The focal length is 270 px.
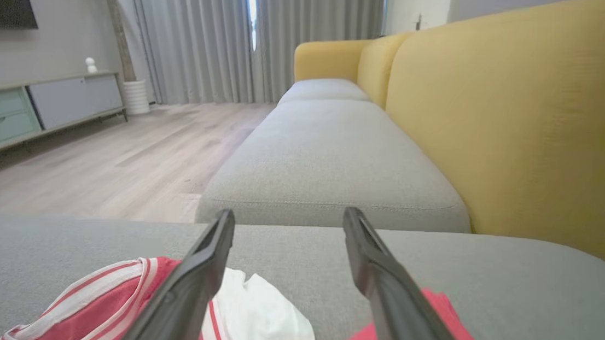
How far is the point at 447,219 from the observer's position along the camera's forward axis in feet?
1.672

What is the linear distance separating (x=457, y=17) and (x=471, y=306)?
160.4cm

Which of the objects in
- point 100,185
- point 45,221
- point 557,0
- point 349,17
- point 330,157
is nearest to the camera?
point 45,221

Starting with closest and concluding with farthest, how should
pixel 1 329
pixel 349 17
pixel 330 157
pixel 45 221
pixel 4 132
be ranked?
pixel 1 329
pixel 45 221
pixel 330 157
pixel 4 132
pixel 349 17

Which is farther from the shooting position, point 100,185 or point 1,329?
point 100,185

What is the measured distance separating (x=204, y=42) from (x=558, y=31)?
362.6 centimetres

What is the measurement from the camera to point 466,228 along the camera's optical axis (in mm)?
518

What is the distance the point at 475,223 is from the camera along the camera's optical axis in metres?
0.534

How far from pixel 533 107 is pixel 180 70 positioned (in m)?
3.828

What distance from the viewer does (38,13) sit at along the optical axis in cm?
207.2

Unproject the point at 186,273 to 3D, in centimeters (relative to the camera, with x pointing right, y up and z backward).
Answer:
(-3.3, -3.0, -7.3)

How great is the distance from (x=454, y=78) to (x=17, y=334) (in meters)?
0.871

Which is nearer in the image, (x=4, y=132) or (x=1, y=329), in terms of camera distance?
(x=1, y=329)

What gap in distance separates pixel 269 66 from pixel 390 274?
3.625 meters

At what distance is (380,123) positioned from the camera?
98.7cm

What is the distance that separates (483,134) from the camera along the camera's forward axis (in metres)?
0.544

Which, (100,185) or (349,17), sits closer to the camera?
(100,185)

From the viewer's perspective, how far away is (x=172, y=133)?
2.268 metres

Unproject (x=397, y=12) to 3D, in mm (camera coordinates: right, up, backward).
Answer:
(824, 1370, -2512)

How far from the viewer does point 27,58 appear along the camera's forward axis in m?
1.986

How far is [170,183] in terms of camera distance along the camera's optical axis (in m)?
1.359

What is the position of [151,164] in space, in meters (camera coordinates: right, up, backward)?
(-0.923, 0.037, -1.596)

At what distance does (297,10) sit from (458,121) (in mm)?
3078
